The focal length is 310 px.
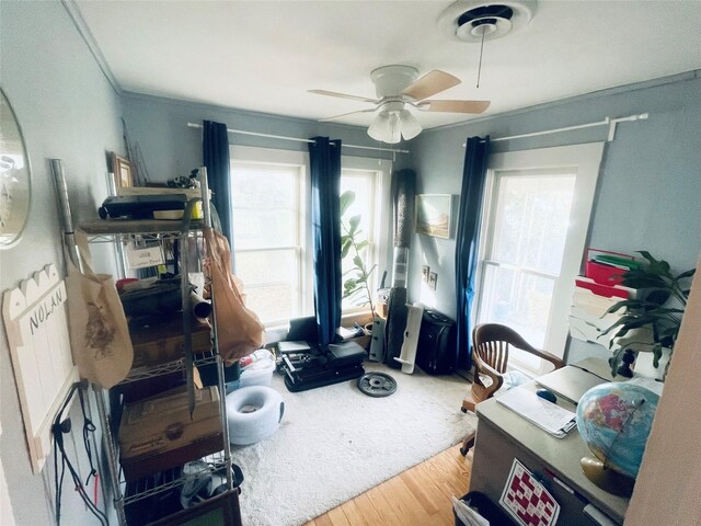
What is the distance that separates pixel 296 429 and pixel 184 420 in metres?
1.16

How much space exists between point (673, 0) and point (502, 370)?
207 centimetres

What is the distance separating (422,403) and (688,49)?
260cm

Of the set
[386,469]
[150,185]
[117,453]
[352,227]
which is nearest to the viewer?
[117,453]

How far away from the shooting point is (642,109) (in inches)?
70.4

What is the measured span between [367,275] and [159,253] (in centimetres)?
232

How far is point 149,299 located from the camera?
3.89 feet

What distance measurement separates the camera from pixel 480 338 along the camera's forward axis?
2170mm

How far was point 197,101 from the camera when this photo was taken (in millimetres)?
2365

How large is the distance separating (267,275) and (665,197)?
2.96m

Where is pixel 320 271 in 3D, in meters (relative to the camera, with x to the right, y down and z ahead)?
(-0.29, 0.08, 3.00)

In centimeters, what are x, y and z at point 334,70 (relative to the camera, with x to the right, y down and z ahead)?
(-9, -105, 169)

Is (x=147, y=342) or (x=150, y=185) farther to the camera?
(x=150, y=185)

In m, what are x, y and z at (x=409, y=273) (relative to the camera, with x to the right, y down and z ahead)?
(0.69, 0.12, 3.63)

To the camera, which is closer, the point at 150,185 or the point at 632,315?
the point at 632,315

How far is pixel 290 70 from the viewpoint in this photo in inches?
67.2

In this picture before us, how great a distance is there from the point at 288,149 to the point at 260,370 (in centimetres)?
194

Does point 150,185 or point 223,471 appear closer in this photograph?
point 223,471

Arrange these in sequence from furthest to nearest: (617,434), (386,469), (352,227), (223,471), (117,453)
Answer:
(352,227), (386,469), (223,471), (117,453), (617,434)

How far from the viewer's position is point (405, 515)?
5.51 ft

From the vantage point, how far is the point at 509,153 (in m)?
2.51

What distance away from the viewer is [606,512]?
98 centimetres

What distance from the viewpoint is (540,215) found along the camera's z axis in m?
2.44
